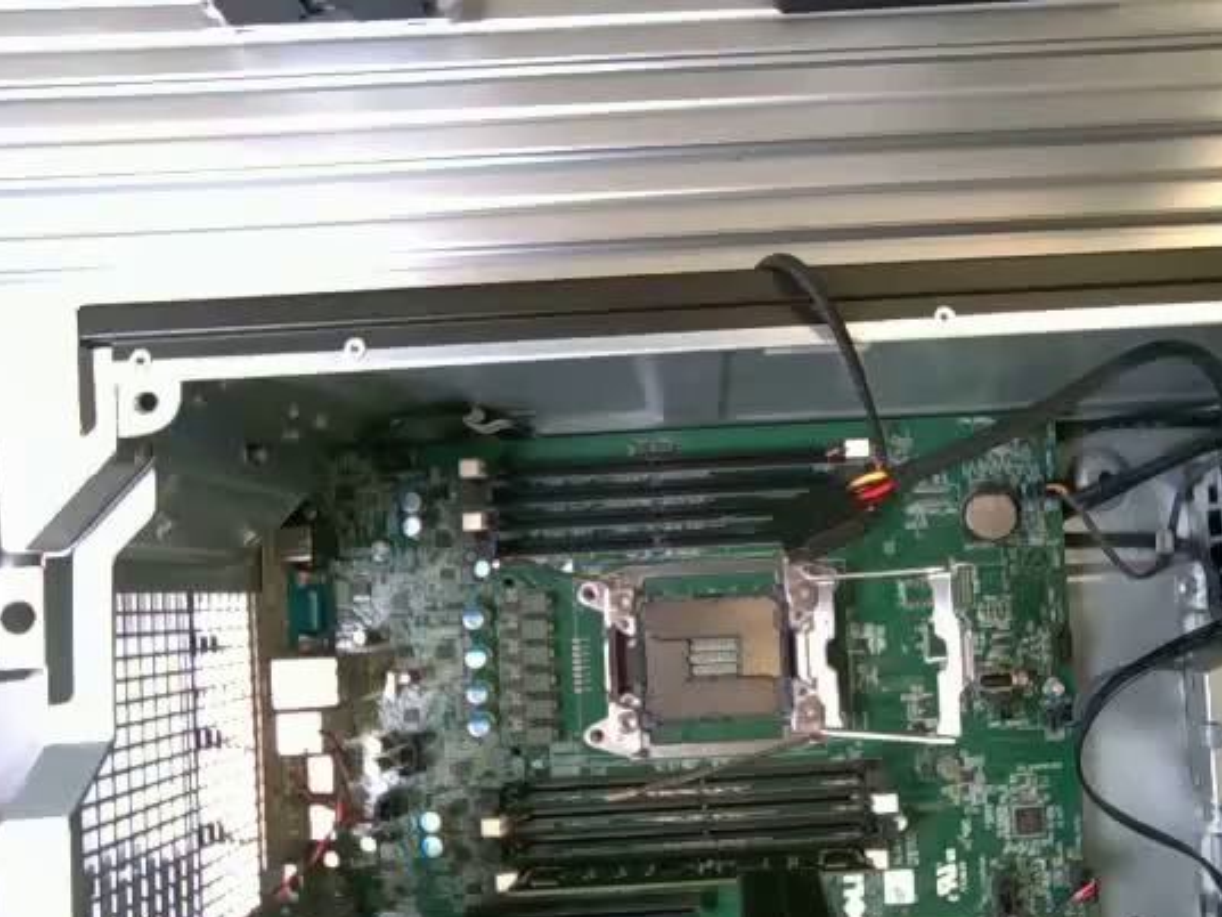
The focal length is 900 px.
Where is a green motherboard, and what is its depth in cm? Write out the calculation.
Position in the image: (639, 705)
Edges: (354, 730), (1069, 702)
Span in the image = √((1069 − 354)² + (730 − 702)²) = 716 px
True span ≈ 28.4 cm
Depth = focal length × true span ÷ span in the image = 900 × 28.4 ÷ 716 = 35.7 cm
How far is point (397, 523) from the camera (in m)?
0.358
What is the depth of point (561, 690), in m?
0.356
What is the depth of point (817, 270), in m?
0.210
